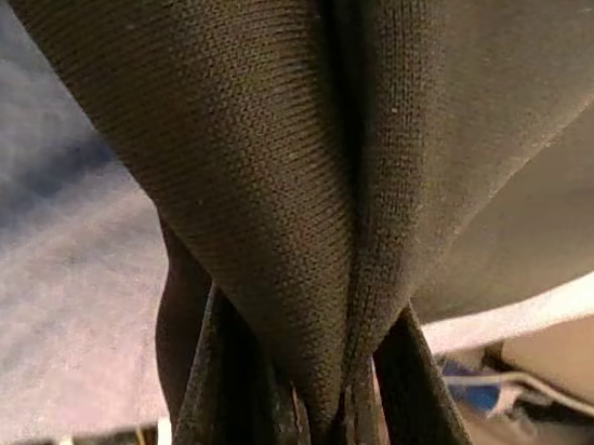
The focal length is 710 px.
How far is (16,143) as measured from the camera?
0.556ft

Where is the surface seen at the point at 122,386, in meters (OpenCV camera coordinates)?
(-0.067, 0.062, 0.266)

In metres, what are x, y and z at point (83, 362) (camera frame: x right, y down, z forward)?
(-0.073, 0.048, 0.240)

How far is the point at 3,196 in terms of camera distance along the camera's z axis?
173 millimetres

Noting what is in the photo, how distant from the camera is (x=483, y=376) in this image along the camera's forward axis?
1474mm

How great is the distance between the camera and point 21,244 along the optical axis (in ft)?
0.604

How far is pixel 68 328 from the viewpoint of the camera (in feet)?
0.731

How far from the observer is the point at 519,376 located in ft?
4.787

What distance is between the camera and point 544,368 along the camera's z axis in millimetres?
1452

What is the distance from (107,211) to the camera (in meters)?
0.198

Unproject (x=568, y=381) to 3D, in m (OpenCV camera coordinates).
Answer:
(0.517, 0.308, 1.420)

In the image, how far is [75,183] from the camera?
0.607ft
